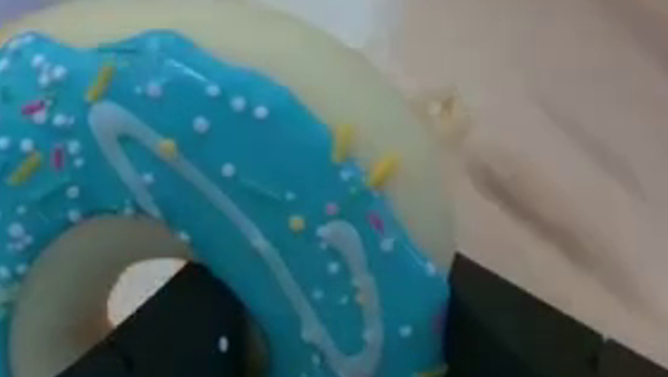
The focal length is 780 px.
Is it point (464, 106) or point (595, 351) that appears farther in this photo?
point (464, 106)

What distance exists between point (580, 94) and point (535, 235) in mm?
34

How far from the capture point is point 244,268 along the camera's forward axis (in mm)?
86

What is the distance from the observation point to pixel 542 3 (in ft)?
0.60

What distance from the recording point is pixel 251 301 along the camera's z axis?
87mm

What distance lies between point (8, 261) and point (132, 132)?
0.02 m

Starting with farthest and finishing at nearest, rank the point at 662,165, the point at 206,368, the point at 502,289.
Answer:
the point at 662,165, the point at 502,289, the point at 206,368

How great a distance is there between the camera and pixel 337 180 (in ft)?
0.27

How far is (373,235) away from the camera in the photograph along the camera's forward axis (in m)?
0.08

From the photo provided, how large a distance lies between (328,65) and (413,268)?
0.02m

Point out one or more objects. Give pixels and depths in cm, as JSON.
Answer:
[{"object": "blue-iced donut", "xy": [168, 242], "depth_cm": 8.8}]

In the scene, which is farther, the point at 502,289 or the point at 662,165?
the point at 662,165

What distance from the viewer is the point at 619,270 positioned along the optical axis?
0.18 meters

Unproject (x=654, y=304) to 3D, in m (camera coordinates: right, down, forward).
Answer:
(0.070, 0.025, 0.182)

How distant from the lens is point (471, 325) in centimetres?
8.6

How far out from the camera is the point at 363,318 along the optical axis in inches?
3.41

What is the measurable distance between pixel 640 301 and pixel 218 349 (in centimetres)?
13.0

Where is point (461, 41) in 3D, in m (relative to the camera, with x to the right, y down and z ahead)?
(0.029, -0.034, 0.184)
